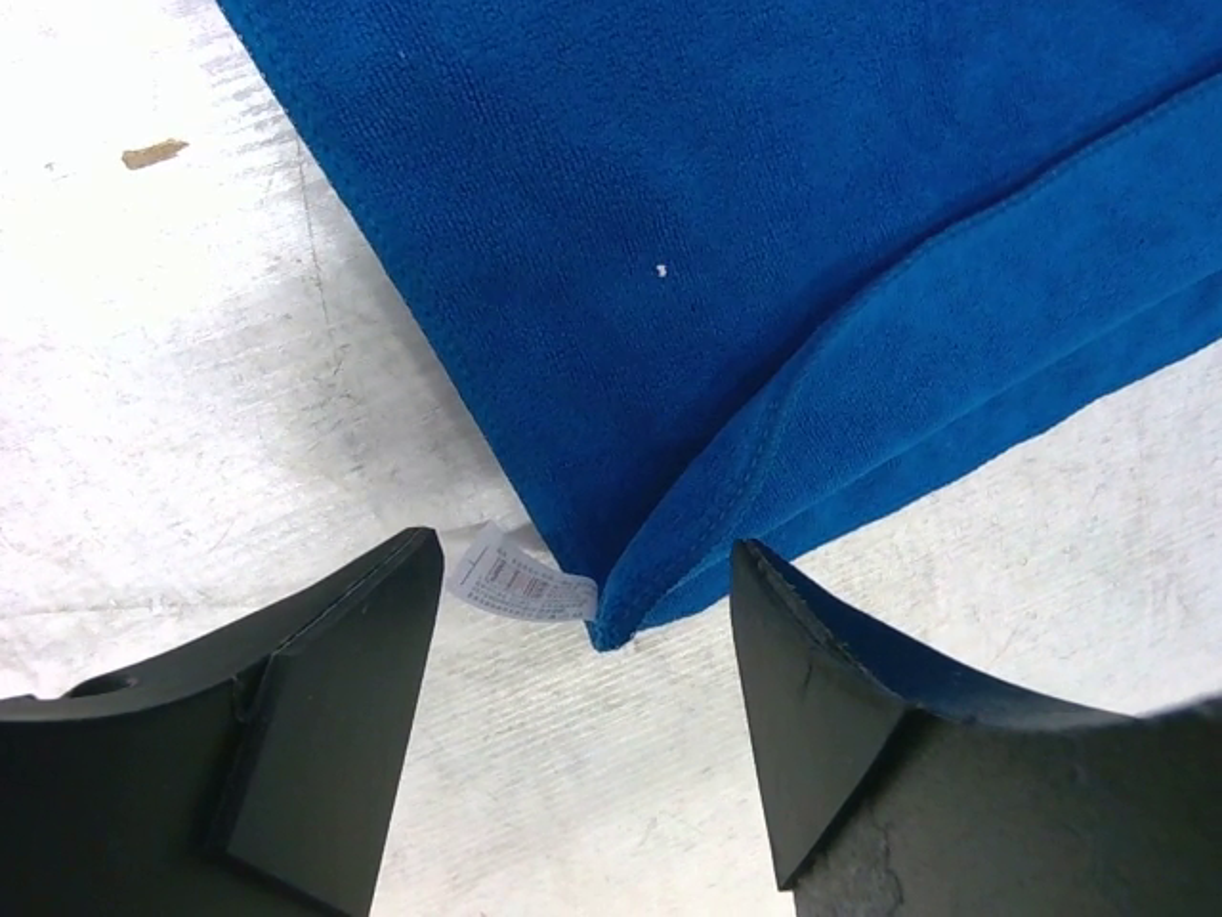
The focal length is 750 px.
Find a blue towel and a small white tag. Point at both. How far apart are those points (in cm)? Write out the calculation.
Blue towel: pixel (749, 268), depth ~ 17.7 cm
Small white tag: pixel (499, 577), depth ~ 19.2 cm
Offset in the image plane ~ 9.7 cm
Depth offset = 19.2 - 17.7 = 1.5 cm
Distance = sqrt(offset in the image plane**2 + depth offset**2) = sqrt(9.7**2 + 1.5**2) = 9.8 cm
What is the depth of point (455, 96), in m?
0.148
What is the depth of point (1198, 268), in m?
0.199
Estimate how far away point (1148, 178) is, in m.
0.188
